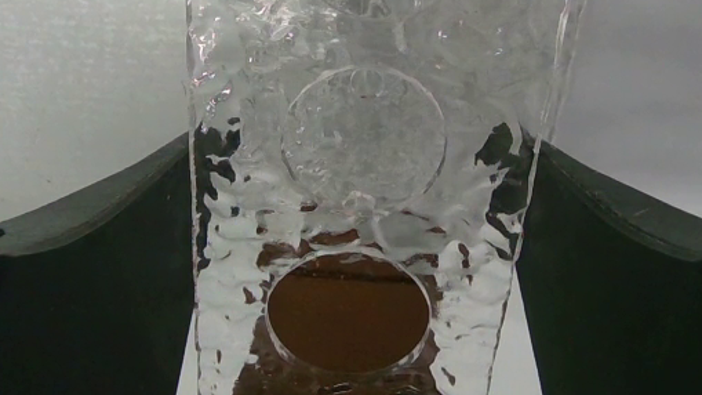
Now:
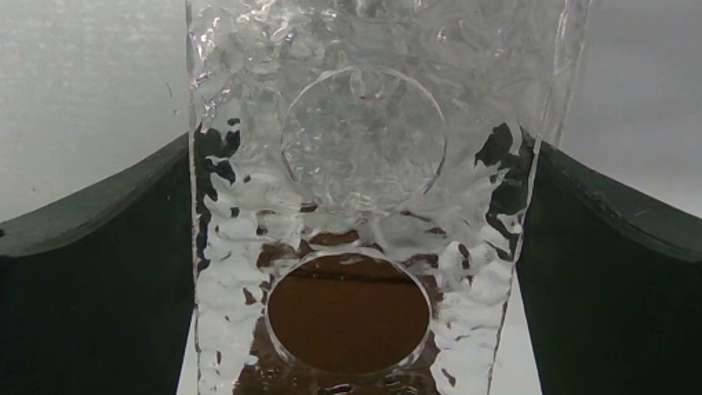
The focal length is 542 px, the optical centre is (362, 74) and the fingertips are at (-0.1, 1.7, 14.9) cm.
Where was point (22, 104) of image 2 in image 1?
[43, 99]
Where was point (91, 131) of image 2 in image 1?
[108, 126]
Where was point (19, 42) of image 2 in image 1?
[44, 39]
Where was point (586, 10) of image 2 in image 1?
[577, 21]
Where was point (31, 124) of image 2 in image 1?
[50, 119]
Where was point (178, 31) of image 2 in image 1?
[184, 30]
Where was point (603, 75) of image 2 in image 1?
[593, 82]
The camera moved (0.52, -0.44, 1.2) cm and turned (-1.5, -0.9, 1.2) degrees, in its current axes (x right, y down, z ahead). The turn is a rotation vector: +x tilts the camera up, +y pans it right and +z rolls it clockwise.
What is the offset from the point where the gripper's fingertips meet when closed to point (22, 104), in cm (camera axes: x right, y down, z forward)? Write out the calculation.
Match in image 1: (43, 99)
Lens distortion: small
Corrected for the turn = (43, 99) rotated by (1.5, 0.9, -1.2) degrees = (55, 91)
Shift in x = 55 - 22 = 33 px
Pixels from centre = 55 - 362 = -307 px
Depth = (focal length · move right - pixels from centre · move ahead) / shift = (542 · 0.52 - (-307) · 1.2) / 33 = (281.84 - (-368.4)) / 33 = 650.24 / 33 = 19.7 cm
Right of the camera = (x - centre x) · depth / focal length = (22 - 362) · 19.7 / 542 = -12.4 cm
Down from the camera = (y - centre y) · depth / focal length = (104 - 74) · 19.7 / 542 = 1.1 cm
Offset = (right, down, depth) - fingertips = (-12.4, 1.1, 19.7) - (-0.1, 1.7, 14.9) = (-12.3, -0.6, 4.8) cm
Would closing now pinch that exact spot? no
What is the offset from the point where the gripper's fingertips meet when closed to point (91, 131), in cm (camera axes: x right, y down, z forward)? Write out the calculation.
Match in image 1: (108, 126)
Lens distortion: small
Corrected for the turn = (108, 126) rotated by (1.5, 0.9, -1.2) degrees = (120, 117)
Shift in x = 120 - 91 = 29 px
Pixels from centre = 120 - 362 = -242 px
Depth = (focal length · move right - pixels from centre · move ahead) / shift = (542 · 0.52 - (-242) · 1.2) / 29 = (281.84 - (-290.4)) / 29 = 572.24 / 29 = 19.7 cm
Right of the camera = (x - centre x) · depth / focal length = (91 - 362) · 19.7 / 542 = -9.8 cm
Down from the camera = (y - centre y) · depth / focal length = (131 - 74) · 19.7 / 542 = 2.1 cm
Offset = (right, down, depth) - fingertips = (-9.8, 2.1, 19.7) - (-0.1, 1.7, 14.9) = (-9.7, 0.4, 4.8) cm
Would closing now pinch that exact spot? no
